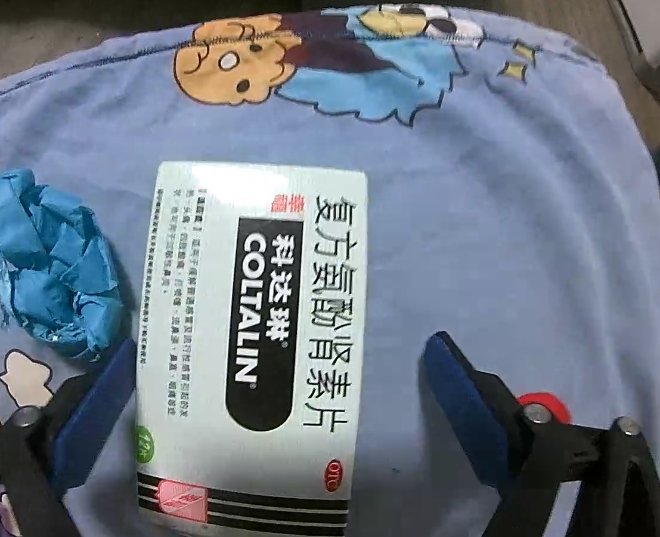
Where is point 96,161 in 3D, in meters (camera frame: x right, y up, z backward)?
(-0.096, 0.043, -0.124)

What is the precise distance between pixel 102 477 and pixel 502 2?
0.768 metres

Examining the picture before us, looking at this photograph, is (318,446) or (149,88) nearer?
(318,446)

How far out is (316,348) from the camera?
0.106m

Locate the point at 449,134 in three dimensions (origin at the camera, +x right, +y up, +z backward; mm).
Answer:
(50, 52, -136)

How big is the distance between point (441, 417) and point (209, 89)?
159 mm

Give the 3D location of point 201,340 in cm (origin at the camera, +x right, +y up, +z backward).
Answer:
(-3.7, -2.2, -10.2)

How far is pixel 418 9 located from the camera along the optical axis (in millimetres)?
147

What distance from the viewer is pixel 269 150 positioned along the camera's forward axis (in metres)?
0.132

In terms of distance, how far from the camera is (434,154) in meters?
0.135

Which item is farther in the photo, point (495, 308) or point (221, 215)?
point (495, 308)

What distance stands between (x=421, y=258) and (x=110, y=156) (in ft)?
0.424

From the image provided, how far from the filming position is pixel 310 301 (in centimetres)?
10.8

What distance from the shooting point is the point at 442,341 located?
11.0 cm

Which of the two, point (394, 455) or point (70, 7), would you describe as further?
point (70, 7)

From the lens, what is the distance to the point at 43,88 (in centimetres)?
12.1

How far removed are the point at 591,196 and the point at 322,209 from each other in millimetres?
126

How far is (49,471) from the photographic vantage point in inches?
2.00

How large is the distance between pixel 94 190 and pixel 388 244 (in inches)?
4.61

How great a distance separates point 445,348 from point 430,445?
44 mm

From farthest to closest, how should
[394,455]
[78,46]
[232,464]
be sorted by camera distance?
[78,46], [394,455], [232,464]

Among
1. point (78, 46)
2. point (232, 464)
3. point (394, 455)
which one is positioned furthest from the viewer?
point (78, 46)

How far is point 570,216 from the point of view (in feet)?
0.437
